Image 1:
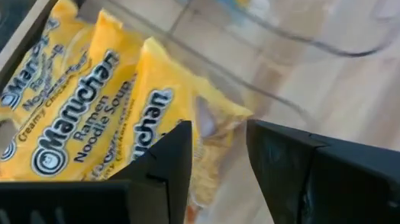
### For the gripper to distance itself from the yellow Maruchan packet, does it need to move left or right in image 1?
Right.

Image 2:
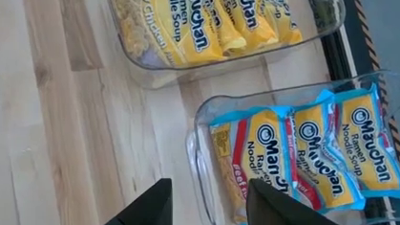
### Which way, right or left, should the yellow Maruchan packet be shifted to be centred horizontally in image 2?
Left.

